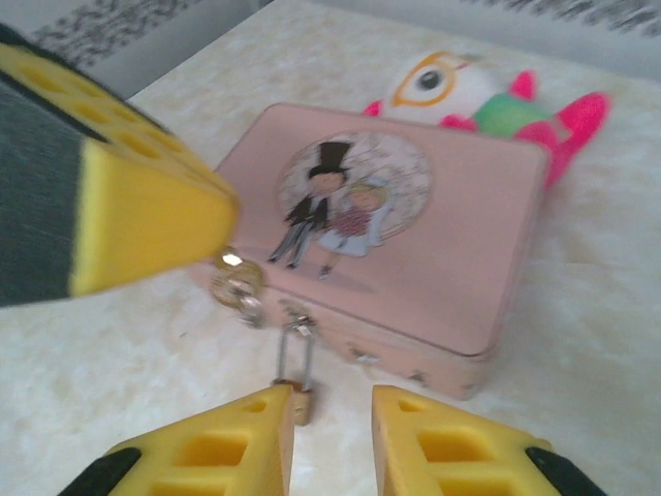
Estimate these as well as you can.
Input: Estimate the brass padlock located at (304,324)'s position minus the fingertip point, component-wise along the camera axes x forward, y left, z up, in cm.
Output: (18.5, 1.9, -1.4)
